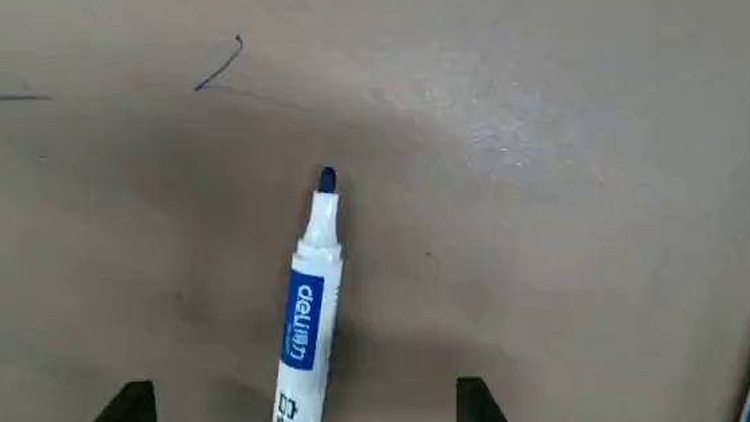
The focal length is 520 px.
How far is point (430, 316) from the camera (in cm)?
16.0
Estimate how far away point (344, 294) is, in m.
0.160
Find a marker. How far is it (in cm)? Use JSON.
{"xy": [315, 272], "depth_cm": 14.8}
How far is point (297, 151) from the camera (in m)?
0.155
